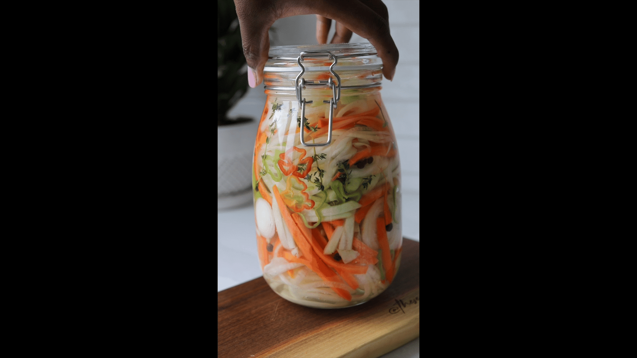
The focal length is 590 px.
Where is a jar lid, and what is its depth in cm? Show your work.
Pixel: (323, 63)
Edge pixels: (268, 59), (378, 56)
Size in pixels = √((378 − 268)² + (59 − 56)²) = 110 px
Physical size ≈ 8.4 cm
Depth = focal length × physical size / size in pixels = 590 × 8.4 / 110 = 45.1 cm
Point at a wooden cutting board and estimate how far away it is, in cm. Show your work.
Pixel: (319, 327)
Edge pixels: (218, 332), (419, 308)
Size in pixels = √((419 − 218)² + (332 − 308)²) = 202 px
Physical size ≈ 16.1 cm
Depth = focal length × physical size / size in pixels = 590 × 16.1 / 202 = 47.0 cm
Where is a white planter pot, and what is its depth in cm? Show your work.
Pixel: (235, 163)
Edge pixels: (230, 208), (239, 123)
Size in pixels = √((239 − 230)² + (208 − 123)²) = 85 px
Physical size ≈ 10.8 cm
Depth = focal length × physical size / size in pixels = 590 × 10.8 / 85 = 75.0 cm
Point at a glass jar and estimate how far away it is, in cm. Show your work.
Pixel: (326, 177)
Edge pixels: (321, 45), (332, 307)
Size in pixels = √((332 − 321)² + (307 − 45)²) = 262 px
Physical size ≈ 20.1 cm
Depth = focal length × physical size / size in pixels = 590 × 20.1 / 262 = 45.3 cm
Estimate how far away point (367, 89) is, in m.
0.463
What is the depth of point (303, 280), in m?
0.462
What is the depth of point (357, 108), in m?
0.454
